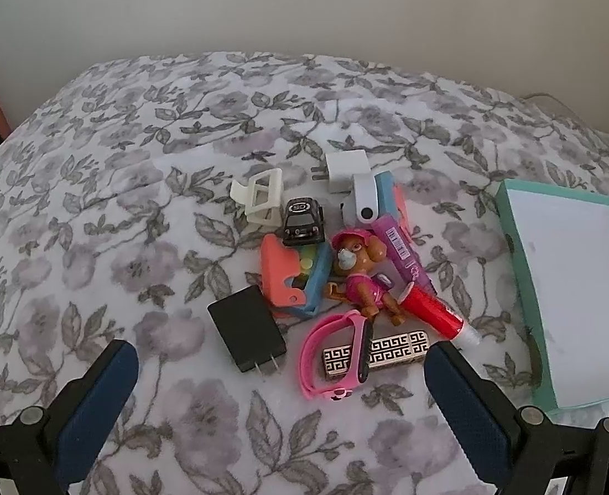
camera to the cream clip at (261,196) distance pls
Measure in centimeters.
31
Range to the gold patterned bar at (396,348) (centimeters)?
23
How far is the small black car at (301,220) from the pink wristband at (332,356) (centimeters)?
10
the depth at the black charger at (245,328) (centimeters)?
23
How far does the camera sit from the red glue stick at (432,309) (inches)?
9
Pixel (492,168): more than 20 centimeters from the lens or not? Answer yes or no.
yes
